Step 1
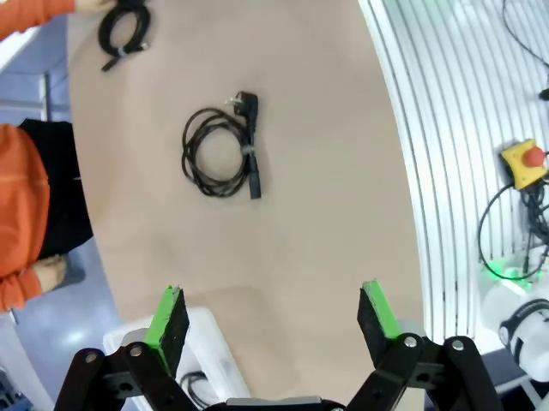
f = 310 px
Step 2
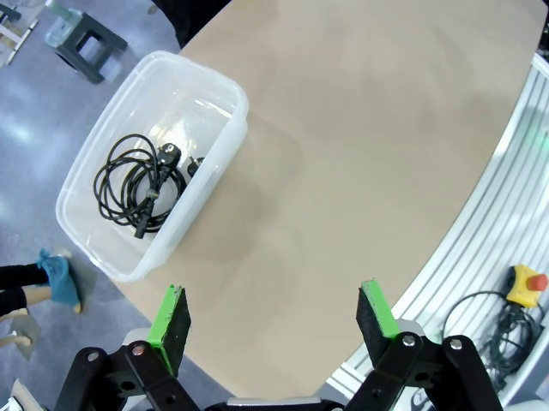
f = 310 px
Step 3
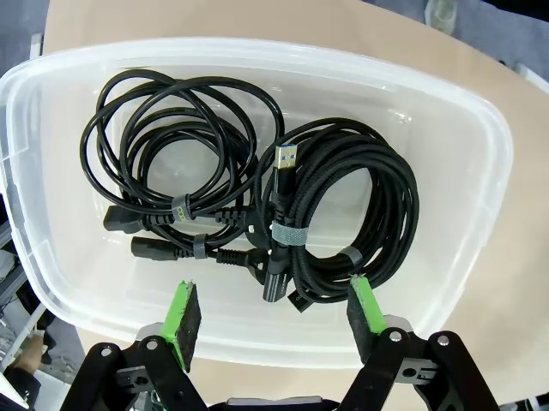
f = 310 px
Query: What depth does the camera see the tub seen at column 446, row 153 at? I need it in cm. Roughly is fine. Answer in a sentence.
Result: It's about 19 cm away.
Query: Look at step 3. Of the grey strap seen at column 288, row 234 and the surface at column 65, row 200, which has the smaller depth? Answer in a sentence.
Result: The grey strap seen at column 288, row 234 sits closer.
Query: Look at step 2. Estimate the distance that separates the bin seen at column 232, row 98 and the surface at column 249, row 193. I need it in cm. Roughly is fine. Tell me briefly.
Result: Roughly 16 cm in a straight line.
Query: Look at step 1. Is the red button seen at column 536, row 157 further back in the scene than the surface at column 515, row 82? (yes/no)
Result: no
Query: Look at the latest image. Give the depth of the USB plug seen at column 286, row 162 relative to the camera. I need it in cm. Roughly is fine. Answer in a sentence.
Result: Its depth is about 19 cm.
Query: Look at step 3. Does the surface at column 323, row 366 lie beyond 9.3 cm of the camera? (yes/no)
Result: yes
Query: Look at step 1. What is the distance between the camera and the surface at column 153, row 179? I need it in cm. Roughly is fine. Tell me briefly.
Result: Estimated at 52 cm.
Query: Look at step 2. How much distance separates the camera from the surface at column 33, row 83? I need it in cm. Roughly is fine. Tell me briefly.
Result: Around 178 cm.
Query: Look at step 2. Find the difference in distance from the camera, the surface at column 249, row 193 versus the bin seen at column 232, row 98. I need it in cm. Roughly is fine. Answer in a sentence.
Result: The surface at column 249, row 193 is 7 cm farther back.
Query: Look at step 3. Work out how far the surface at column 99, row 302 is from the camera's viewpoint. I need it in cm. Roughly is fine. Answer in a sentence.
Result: It's 23 cm away.
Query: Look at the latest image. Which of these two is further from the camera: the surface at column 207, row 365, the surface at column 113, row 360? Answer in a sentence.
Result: The surface at column 207, row 365 is the more distant one.
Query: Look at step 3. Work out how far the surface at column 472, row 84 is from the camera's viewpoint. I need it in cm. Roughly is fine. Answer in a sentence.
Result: Its depth is about 23 cm.
